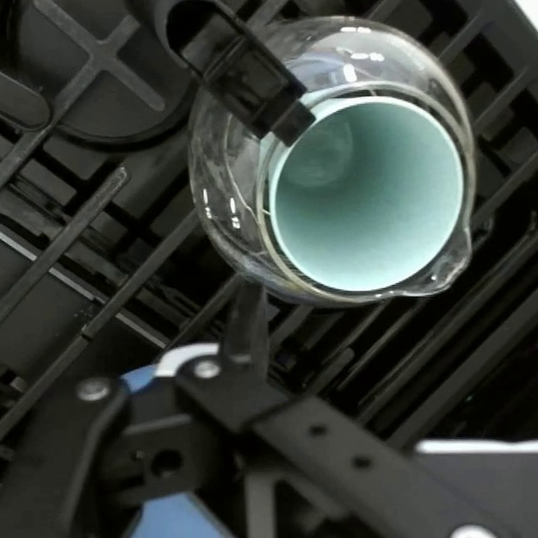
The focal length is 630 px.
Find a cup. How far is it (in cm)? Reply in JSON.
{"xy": [367, 194], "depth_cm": 32.0}
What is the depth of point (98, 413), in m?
0.10
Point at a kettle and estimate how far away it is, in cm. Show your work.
Location: (221, 169)
Opposite edges: (188, 160), (448, 74)
Span in the image = sqrt((448 - 188)^2 + (160 - 74)^2) = 274 px
Real span ≈ 13.9 cm
Depth = focal length * real span / span in the image = 630 * 13.9 / 274 = 32.0 cm
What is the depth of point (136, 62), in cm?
37.0
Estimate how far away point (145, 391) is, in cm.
11.7
